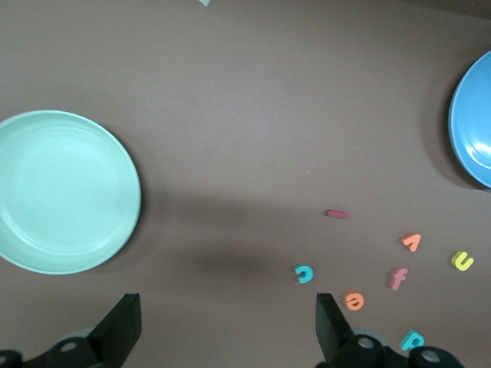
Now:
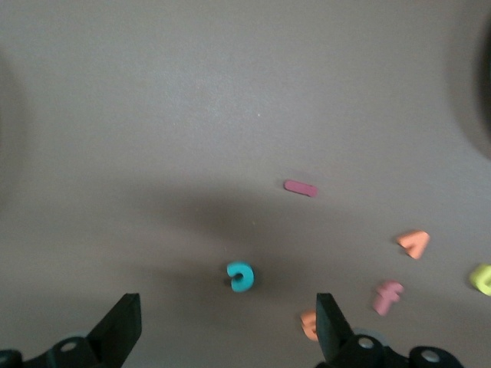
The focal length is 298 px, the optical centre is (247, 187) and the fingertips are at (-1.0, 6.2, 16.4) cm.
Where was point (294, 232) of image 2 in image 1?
[335, 242]
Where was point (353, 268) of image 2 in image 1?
[374, 261]
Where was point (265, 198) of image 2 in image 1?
[315, 222]
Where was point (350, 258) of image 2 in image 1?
[371, 255]
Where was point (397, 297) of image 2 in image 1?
[404, 277]
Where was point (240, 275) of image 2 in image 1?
[304, 272]
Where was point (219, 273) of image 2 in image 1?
[290, 272]
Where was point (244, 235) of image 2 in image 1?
[304, 247]
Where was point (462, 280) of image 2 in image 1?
[446, 262]
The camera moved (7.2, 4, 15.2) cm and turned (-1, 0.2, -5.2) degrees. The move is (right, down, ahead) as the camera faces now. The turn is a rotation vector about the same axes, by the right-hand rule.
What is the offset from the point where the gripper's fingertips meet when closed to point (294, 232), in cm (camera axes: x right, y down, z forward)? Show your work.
Match in image 1: (335, 242)
Lens distortion: small
Without the rotation = (335, 242) rotated by (1, -0.2, 5.2) degrees = (328, 244)
Parallax in x = 328 - 294 = 34 px
Pixels from centre = 328 - 247 = 81 px
Depth = (focal length * move right - pixels from centre * move ahead) / parallax = (298 * 7.2 - 81 * 15.2) / 34 = (2145.6 - 1231.2) / 34 = 914.4 / 34 = 26.9 cm
Right of the camera = (x - centre x) * depth / focal length = (294 - 247) * 26.9 / 298 = 4.2 cm
Down from the camera = (y - centre y) * depth / focal length = (232 - 187) * 26.9 / 298 = 4.1 cm
Offset = (right, down, depth) - fingertips = (4.2, 4.1, 26.9) - (-1.0, 6.2, 16.4) = (5.2, -2.1, 10.5) cm
Between the fingers? no
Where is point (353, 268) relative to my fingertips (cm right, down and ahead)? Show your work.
Match in image 1: (374, 261)
Lens distortion: small, but the parallax is too slight for a reliable depth
Estimated depth ≈ 27.2 cm
Right of the camera = (x - centre x) * depth / focal length = (353 - 247) * 27.2 / 298 = 9.7 cm
Down from the camera = (y - centre y) * depth / focal length = (268 - 187) * 27.2 / 298 = 7.4 cm
Offset = (right, down, depth) - fingertips = (9.7, 7.4, 27.2) - (-1.0, 6.2, 16.4) = (10.7, 1.2, 10.8) cm
Between the fingers? no
